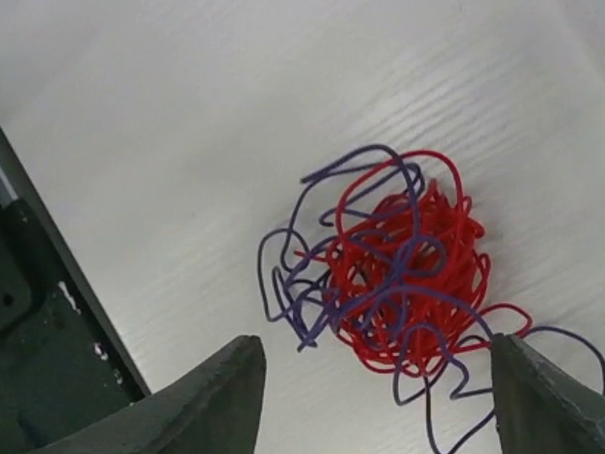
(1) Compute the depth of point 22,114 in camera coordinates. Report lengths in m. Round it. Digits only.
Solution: 0.33
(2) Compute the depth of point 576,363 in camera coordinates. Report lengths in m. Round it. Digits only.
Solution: 0.24
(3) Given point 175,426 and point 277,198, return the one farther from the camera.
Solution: point 277,198
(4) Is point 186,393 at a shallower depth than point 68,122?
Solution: yes
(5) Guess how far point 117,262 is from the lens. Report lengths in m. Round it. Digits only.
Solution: 0.31
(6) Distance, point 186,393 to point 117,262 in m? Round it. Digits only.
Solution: 0.22
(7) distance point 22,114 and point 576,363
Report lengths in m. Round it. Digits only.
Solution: 0.28
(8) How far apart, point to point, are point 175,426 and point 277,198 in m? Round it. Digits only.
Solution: 0.20
